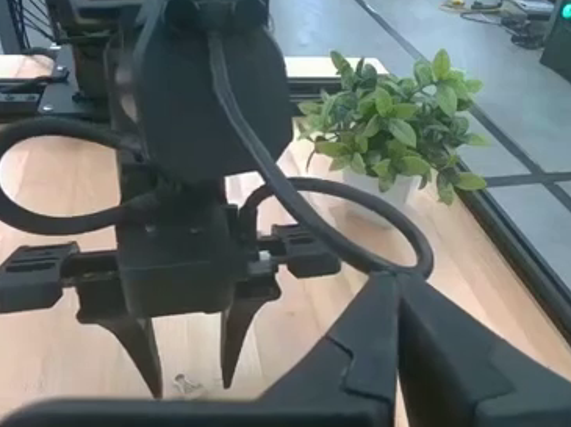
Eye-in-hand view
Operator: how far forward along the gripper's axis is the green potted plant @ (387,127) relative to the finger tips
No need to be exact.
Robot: 300mm
